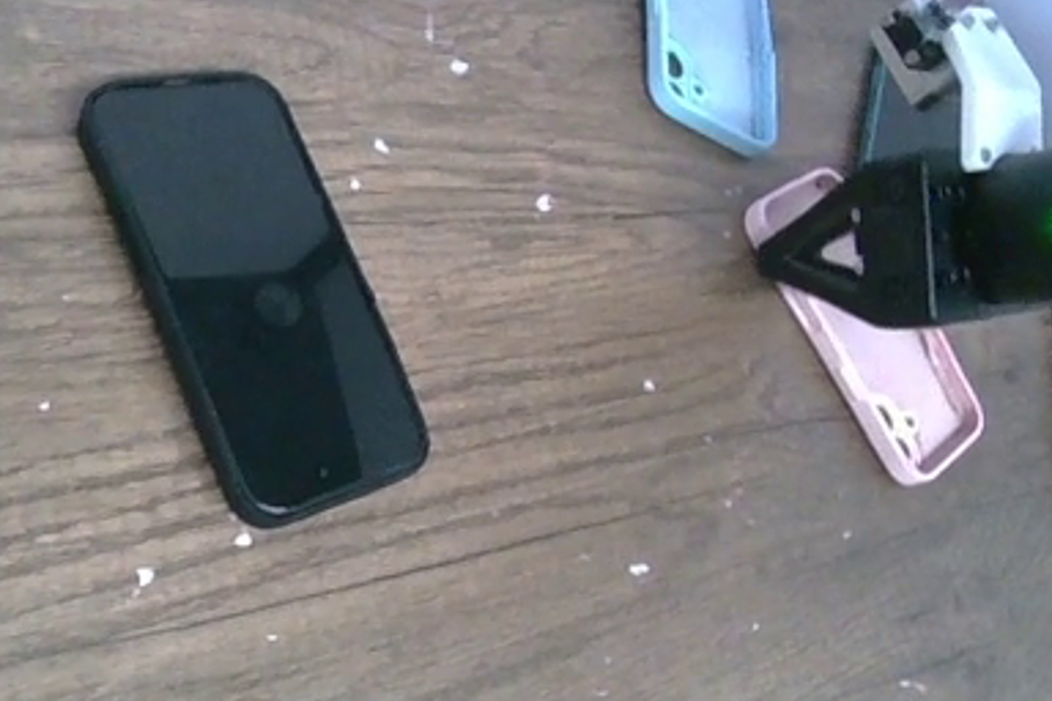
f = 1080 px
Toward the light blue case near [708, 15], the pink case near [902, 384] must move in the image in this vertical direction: up.
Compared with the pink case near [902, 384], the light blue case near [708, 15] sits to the left in the photo.
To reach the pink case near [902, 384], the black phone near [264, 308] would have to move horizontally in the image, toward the right.
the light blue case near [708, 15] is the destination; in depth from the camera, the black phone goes farther
